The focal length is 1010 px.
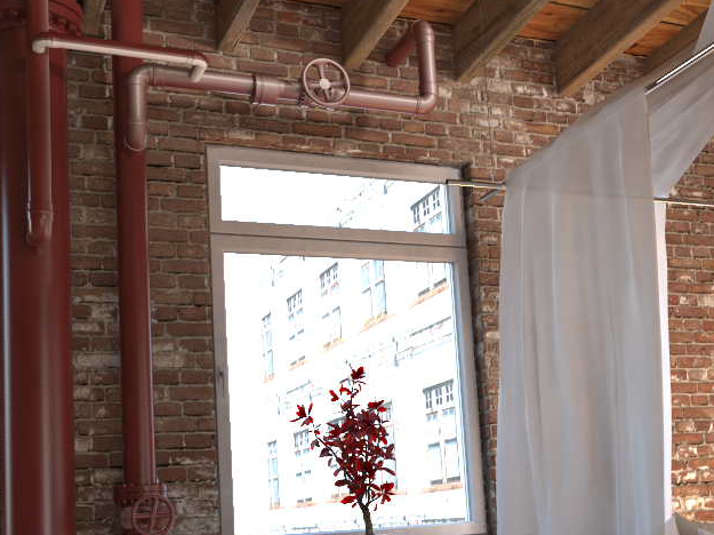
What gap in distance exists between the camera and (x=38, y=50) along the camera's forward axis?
3.81m

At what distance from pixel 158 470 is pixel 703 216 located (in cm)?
319

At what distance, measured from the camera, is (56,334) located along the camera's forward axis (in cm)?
376

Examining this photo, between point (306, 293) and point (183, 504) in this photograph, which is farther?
point (306, 293)

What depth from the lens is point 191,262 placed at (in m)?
4.32

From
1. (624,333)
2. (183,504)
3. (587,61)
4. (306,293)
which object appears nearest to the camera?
(624,333)

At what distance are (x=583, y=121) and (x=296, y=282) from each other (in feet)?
6.18

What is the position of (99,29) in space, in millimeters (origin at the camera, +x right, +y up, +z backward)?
(-1075, 985, -4439)

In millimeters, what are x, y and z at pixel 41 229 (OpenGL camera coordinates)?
(-1112, 128, -3677)

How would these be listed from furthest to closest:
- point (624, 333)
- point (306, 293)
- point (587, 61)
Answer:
point (587, 61), point (306, 293), point (624, 333)

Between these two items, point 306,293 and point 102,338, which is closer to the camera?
point 102,338

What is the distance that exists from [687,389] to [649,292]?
272 centimetres

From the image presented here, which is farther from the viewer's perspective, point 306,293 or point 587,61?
point 587,61

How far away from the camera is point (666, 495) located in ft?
11.3

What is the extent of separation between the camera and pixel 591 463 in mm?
2841

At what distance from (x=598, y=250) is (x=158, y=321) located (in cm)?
202

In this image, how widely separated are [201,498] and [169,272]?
95 centimetres

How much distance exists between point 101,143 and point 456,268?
1.71 m

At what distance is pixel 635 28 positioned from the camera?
4665 mm

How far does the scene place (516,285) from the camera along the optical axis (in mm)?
3225

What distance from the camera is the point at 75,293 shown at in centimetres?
412

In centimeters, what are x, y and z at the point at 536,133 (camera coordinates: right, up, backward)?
(90, 67, -514)

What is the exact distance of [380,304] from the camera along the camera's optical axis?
4694 mm
